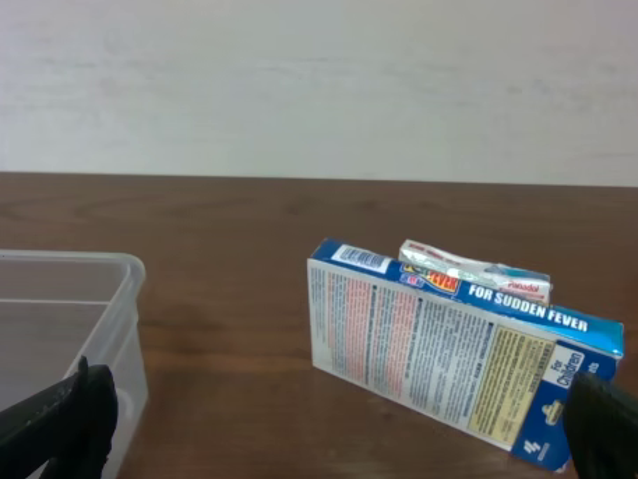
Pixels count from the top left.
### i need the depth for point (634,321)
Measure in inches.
14.6in

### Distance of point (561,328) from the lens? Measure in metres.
0.209m

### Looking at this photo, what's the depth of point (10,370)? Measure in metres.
0.317m

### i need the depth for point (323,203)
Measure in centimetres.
55.6cm

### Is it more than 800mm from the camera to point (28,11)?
no

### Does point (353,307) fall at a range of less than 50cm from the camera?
yes

